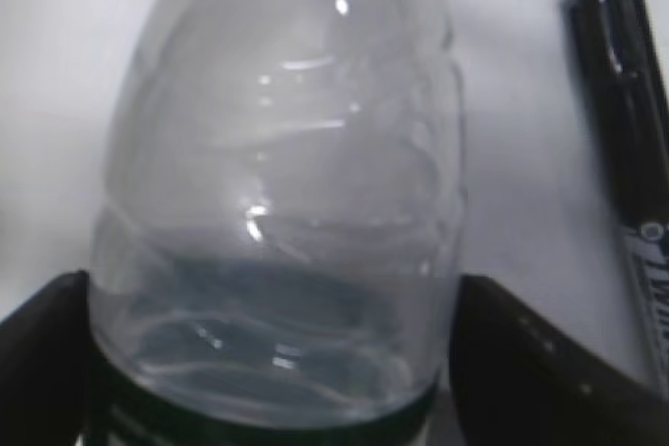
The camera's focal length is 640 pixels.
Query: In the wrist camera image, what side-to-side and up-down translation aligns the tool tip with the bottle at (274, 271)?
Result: Right 0.0 inches; up 0.2 inches
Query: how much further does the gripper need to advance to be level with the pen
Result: About 0.8 inches
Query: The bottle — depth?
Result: About 5.2 inches
